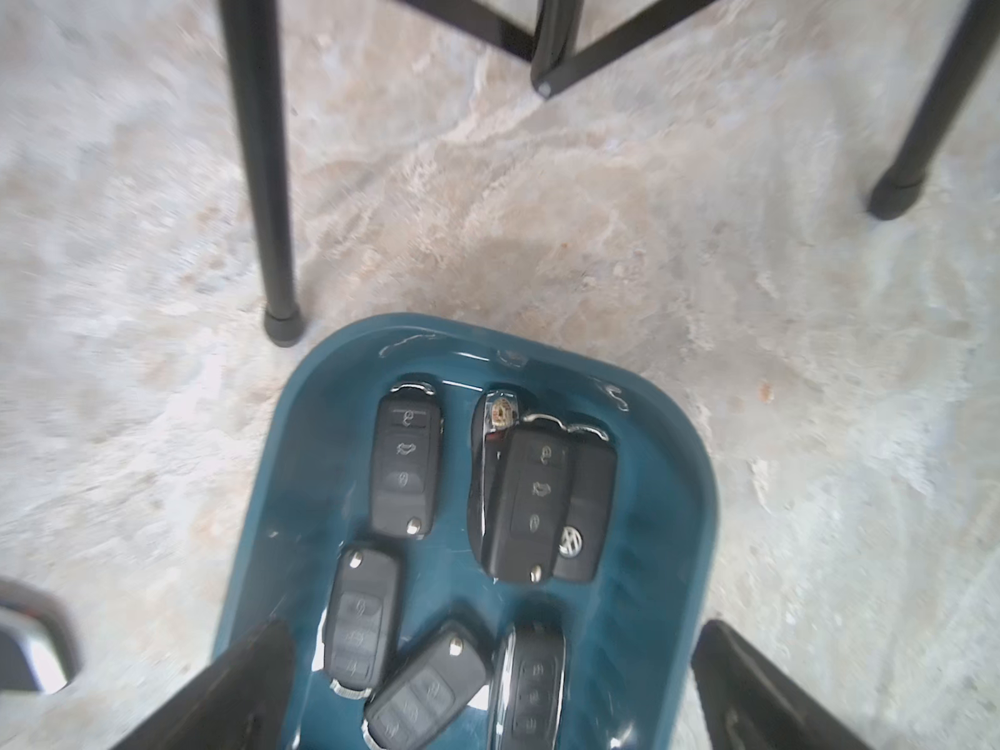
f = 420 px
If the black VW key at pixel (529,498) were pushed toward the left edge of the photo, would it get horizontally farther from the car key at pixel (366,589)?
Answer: no
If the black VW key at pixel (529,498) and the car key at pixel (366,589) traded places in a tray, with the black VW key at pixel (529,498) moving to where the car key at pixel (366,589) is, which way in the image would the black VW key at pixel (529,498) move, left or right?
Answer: left
